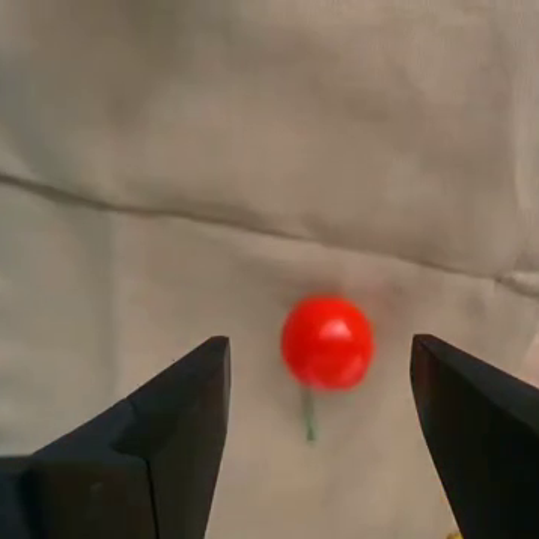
Input: Estimate the sideways and vertical offset of the tan cloth seen at (240, 136) from the gripper's line of sight. A rough figure will do.
Output: 20 mm left / 44 mm up
Input: What is the remaining forward travel for the fingers to reach the tan cloth seen at (240, 136)? A rough figure will do.
Output: 31 mm
